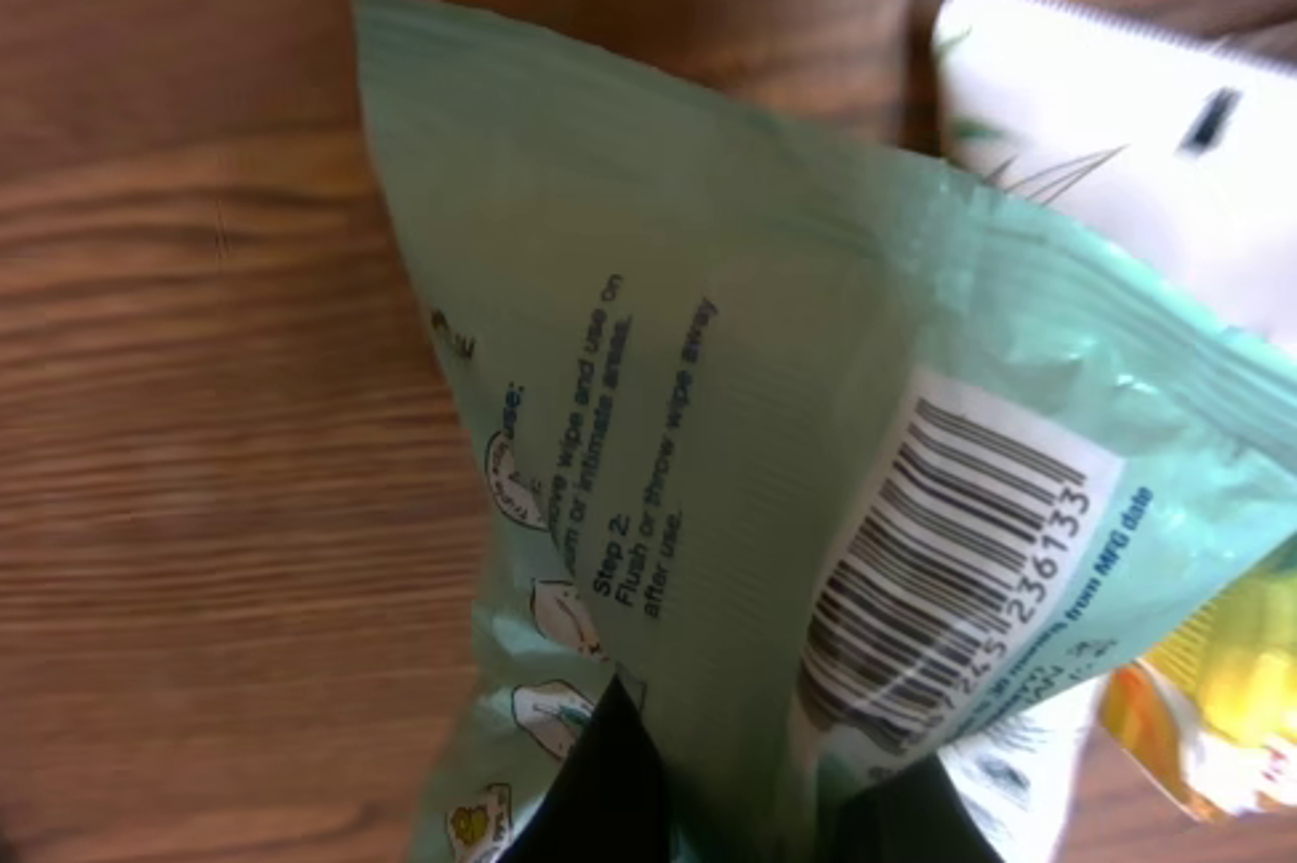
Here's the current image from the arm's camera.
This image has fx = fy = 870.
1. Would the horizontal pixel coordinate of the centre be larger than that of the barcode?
no
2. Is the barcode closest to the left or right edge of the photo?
right
